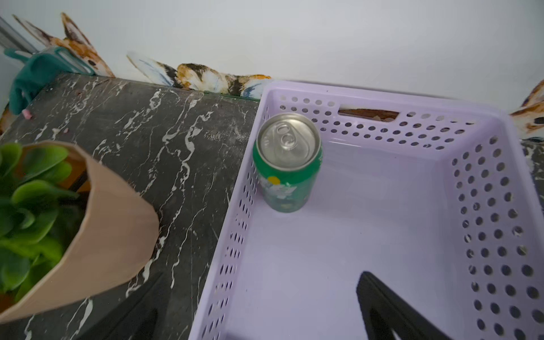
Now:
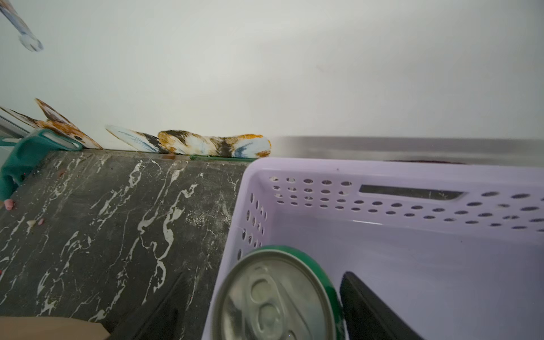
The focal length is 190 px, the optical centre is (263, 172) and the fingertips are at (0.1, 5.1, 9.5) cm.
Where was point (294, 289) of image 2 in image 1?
[300, 129]
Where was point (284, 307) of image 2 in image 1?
[295, 135]
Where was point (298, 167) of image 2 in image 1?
[301, 88]
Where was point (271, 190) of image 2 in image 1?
[279, 109]
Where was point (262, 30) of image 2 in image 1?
out of view
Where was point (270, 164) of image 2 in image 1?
[282, 85]
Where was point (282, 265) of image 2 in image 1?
[294, 121]
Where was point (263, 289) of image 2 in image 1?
[285, 129]
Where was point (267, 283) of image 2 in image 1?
[286, 127]
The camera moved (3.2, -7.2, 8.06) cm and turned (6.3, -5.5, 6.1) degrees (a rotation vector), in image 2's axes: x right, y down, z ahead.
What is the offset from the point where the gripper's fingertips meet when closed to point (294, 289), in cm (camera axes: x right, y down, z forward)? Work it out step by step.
Same point in image 1: (300, 129)
Lens distortion: small, but non-square pixels can throw off triangulation
Depth ≈ 8.8 cm
Right of the camera ≈ 1.4 cm
Down from the camera ≈ 5.1 cm
From the fingertips = (right, down, depth) - fingertips = (1.4, 5.1, 8.8) - (0.1, 5.1, 9.5) = (1.3, 0.0, -0.7) cm
Would the fingertips close on that exact spot? yes
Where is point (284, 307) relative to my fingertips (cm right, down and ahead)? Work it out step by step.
Same point in image 1: (295, 135)
Lens distortion: small, but non-square pixels can throw off triangulation
Depth ≈ 8.7 cm
Right of the camera ≈ 0.9 cm
Down from the camera ≈ 5.7 cm
From the fingertips = (right, down, depth) - fingertips = (0.9, 5.7, 8.7) - (0.1, 5.1, 9.5) = (0.8, 0.6, -0.8) cm
Would the fingertips close on that exact spot? yes
